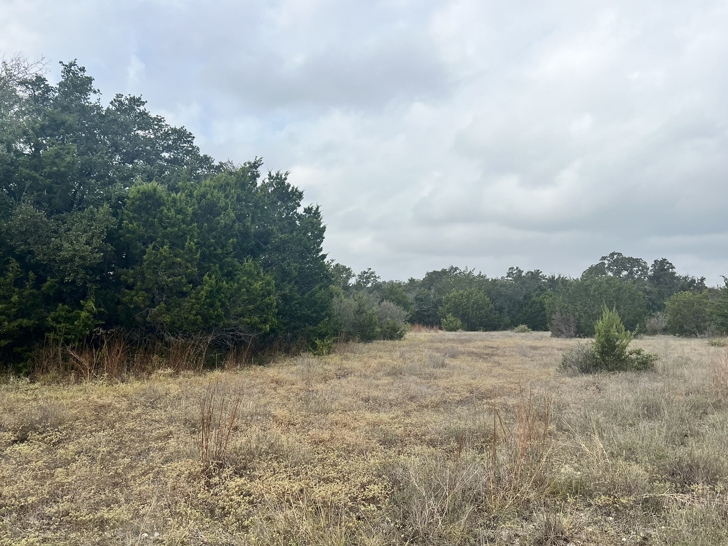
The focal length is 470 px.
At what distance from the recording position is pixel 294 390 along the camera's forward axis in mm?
8184

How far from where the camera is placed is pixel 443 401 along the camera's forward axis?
7547mm

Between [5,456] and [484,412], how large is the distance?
565 cm

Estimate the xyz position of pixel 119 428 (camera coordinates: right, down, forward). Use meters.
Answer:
(-2.98, 1.88, 5.62)

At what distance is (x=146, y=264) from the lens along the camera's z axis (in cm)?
954

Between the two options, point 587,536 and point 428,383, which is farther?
point 428,383

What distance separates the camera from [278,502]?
3.65 metres

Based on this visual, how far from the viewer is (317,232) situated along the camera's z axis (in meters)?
14.4

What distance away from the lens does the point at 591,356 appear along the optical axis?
10.7 metres

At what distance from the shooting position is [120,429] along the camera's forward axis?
5.58 meters

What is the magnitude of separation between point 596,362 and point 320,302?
737 cm

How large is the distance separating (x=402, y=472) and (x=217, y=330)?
7761 millimetres

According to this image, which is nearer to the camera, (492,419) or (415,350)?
(492,419)

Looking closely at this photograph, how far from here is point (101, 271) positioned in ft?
32.4

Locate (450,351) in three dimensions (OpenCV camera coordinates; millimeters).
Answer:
(2705, 2458, 14602)

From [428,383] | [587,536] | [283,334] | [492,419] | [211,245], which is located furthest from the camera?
[283,334]

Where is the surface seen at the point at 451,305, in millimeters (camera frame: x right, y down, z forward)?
(6845, 2534, 36688)

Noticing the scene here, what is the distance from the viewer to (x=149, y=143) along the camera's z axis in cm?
1421

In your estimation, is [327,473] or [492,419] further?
[492,419]

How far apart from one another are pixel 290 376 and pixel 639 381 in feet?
21.8

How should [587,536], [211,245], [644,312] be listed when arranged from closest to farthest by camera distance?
1. [587,536]
2. [211,245]
3. [644,312]

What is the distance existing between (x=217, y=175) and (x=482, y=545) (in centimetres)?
1217

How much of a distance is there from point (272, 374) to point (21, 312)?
4749 mm
